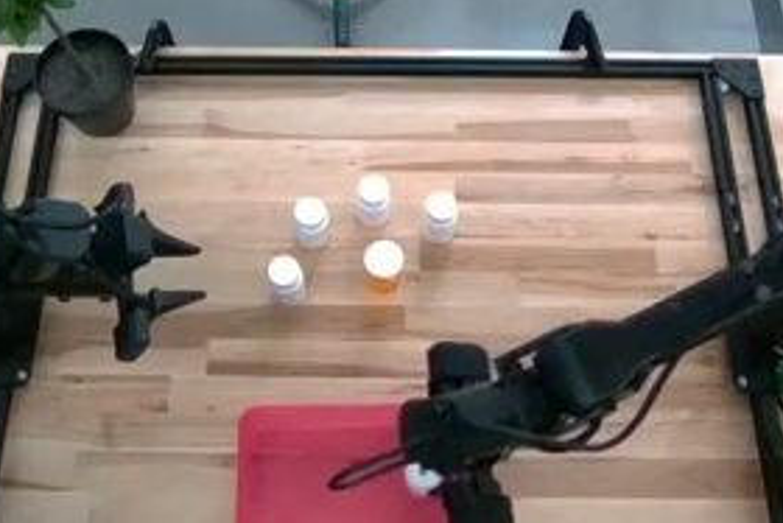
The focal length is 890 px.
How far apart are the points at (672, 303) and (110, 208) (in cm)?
51.4
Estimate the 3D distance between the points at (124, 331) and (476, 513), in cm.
36.9
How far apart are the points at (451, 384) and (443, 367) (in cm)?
1.9
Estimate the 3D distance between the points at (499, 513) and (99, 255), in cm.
44.2
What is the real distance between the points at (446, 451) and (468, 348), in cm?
17.9
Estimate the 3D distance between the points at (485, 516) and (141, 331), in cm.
36.3
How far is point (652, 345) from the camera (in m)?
0.676
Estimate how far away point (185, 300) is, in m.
0.922
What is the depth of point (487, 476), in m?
0.824
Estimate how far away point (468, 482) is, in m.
0.819
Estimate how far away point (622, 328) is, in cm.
68.6
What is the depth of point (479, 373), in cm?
86.2
